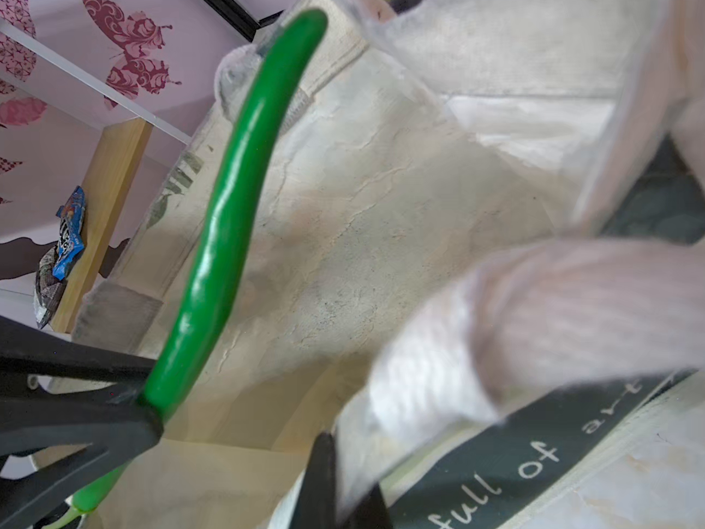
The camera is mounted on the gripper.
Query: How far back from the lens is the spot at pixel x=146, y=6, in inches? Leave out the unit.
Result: 24.0
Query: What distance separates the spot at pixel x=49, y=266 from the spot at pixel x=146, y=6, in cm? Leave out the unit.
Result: 44.9
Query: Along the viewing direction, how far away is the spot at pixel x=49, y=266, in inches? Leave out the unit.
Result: 19.7
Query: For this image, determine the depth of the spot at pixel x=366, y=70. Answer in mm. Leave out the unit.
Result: 148
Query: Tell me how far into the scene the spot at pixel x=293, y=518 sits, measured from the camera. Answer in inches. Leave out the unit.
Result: 2.7
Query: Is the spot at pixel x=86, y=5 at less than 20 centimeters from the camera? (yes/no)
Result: no
